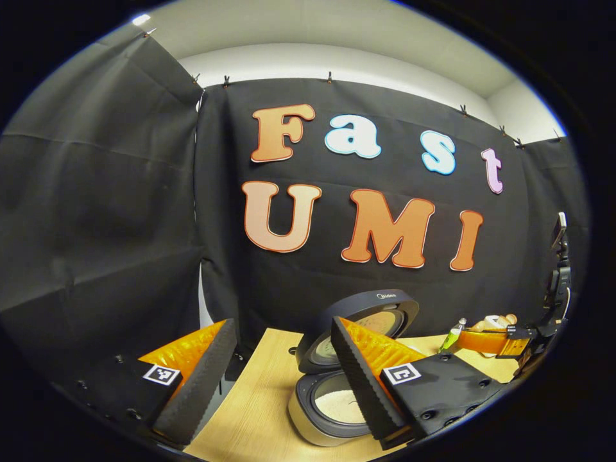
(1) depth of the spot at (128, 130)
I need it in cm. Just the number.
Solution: 39
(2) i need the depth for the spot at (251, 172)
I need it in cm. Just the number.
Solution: 84
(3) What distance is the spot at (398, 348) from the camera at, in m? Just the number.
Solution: 0.10
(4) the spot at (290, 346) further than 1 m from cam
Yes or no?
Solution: No
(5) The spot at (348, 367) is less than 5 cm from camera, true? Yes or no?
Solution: No
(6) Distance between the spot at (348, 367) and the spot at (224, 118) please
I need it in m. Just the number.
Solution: 1.13
